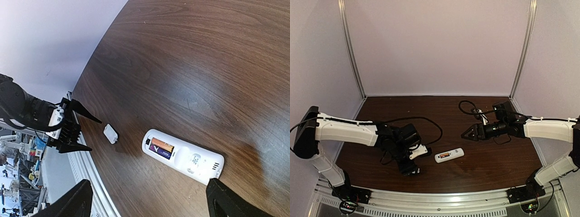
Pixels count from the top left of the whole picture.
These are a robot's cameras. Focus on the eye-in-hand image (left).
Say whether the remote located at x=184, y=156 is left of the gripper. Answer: Nope.
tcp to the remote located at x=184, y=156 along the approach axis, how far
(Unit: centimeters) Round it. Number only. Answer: 10
